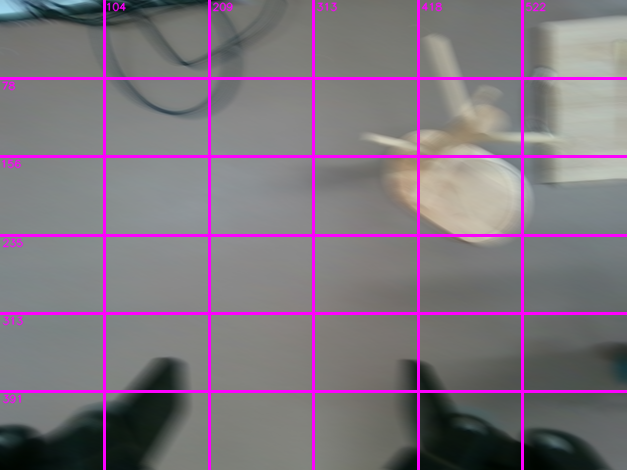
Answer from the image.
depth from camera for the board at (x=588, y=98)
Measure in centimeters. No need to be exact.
57 cm
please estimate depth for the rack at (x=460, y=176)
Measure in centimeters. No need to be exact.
59 cm
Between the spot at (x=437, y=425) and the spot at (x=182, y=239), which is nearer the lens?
the spot at (x=437, y=425)
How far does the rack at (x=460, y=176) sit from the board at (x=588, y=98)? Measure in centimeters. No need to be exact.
22 cm
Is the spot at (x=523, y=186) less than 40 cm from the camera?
no
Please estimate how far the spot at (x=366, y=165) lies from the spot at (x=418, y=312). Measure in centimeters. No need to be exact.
25 cm
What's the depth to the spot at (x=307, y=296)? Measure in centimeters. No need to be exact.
62 cm
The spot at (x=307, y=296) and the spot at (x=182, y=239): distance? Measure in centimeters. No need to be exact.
22 cm
